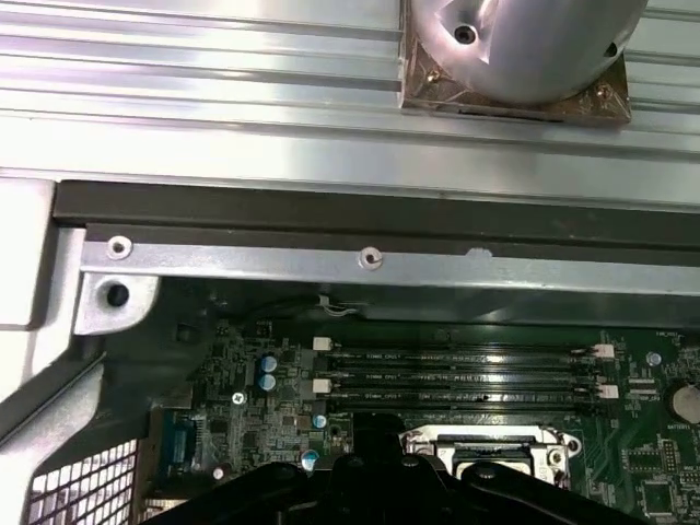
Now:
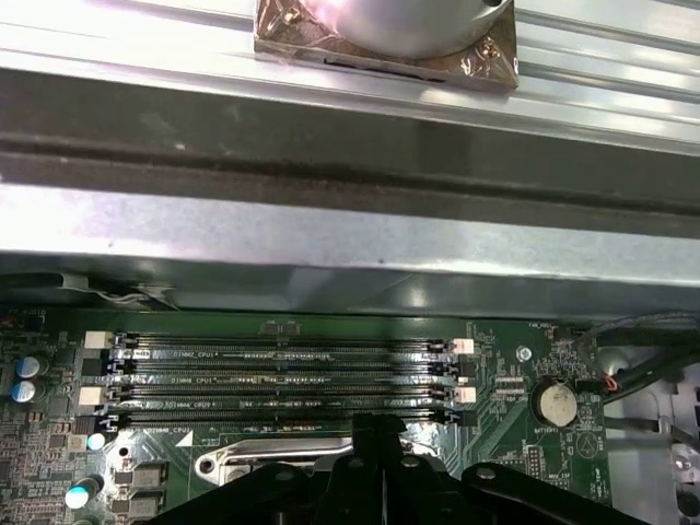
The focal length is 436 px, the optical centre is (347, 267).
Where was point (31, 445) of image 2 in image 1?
[269, 423]
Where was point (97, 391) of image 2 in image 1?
[326, 382]
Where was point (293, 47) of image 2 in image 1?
[435, 103]
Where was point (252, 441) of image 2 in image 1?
[431, 426]
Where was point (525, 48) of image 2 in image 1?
[635, 85]
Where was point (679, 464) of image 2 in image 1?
out of view
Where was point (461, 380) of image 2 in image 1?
[599, 379]
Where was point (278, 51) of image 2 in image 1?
[422, 107]
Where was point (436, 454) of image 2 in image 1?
[581, 442]
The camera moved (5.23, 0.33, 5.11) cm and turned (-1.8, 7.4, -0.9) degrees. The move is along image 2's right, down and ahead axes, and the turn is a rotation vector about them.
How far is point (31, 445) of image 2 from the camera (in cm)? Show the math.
Same point in image 1: (269, 423)
Lens distortion: small
With the camera's turn undone = (269, 423) rotated by (1.8, -7.4, 0.9) degrees = (208, 411)
Disparity in x = 208 - 31 = 177 px
Pixels from centre = 208 - 347 = -139 px
Depth = (focal length × move right - pixels from centre × move ahead) / disparity = (436 × 5.23 - (-139) × 5.11) / 177 = (2280.28 - (-710.29)) / 177 = 2990.57 / 177 = 16.9 cm
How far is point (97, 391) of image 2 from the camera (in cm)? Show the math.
Same point in image 1: (326, 382)
Lens distortion: small
With the camera's turn undone = (326, 382) rotated by (1.8, -7.4, 0.9) degrees = (268, 368)
Disparity in x = 268 - 97 = 171 px
Pixels from centre = 268 - 347 = -79 px
Depth = (focal length × move right - pixels from centre × move ahead) / disparity = (436 × 5.23 - (-79) × 5.11) / 171 = (2280.28 - (-403.69)) / 171 = 2683.97 / 171 = 15.7 cm
